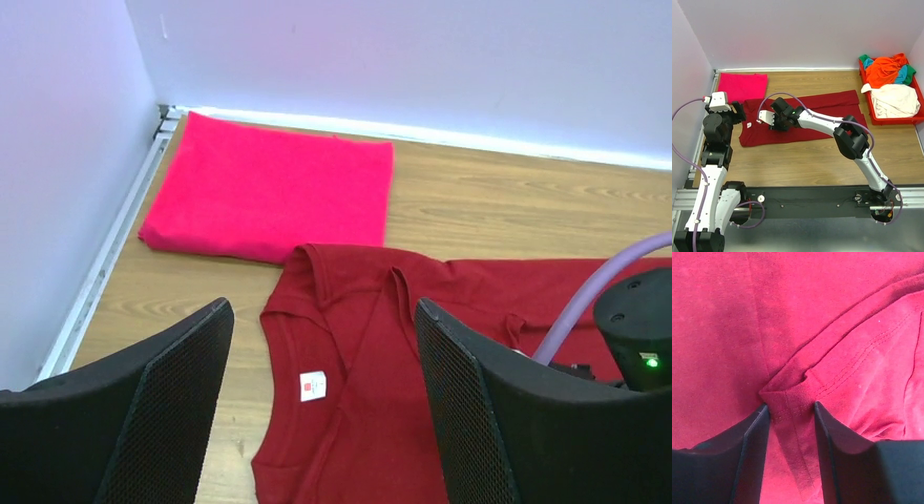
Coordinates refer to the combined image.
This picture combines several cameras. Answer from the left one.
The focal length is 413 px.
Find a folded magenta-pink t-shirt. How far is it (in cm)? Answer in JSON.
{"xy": [268, 189], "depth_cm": 49.7}
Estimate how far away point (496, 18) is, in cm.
50.8
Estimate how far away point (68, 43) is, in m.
0.416
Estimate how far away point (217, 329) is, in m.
0.133
